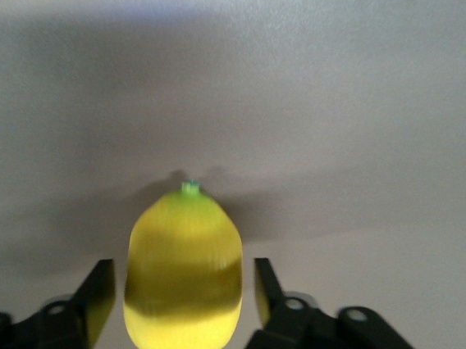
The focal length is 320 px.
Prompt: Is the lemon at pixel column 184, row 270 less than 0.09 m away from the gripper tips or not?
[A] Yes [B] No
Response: A

